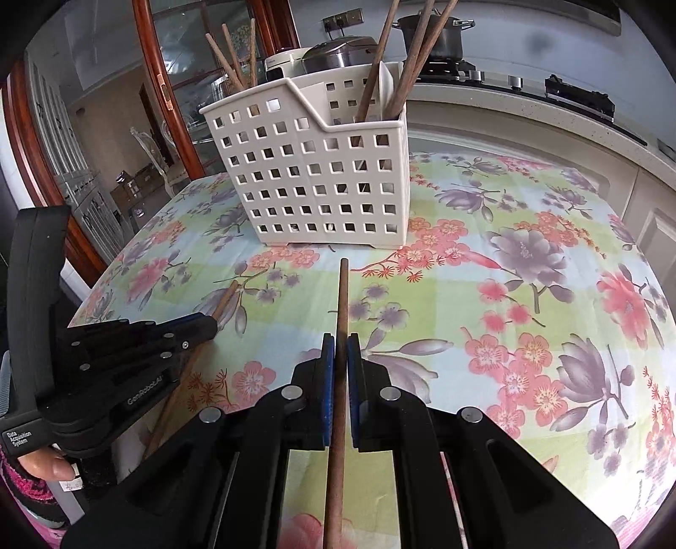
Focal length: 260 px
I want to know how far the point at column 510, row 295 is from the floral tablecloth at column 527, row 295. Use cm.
Close to 1.6 centimeters.
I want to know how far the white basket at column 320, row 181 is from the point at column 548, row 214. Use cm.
Close to 24.8 centimeters.
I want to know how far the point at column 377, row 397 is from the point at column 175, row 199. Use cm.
Close to 57.5 centimeters.
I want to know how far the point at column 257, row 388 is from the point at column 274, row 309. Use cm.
Close to 6.4 centimeters.
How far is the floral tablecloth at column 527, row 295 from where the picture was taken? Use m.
Looks like 0.157 meters.
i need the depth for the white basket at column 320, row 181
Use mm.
Somewhere near 182 millimeters.
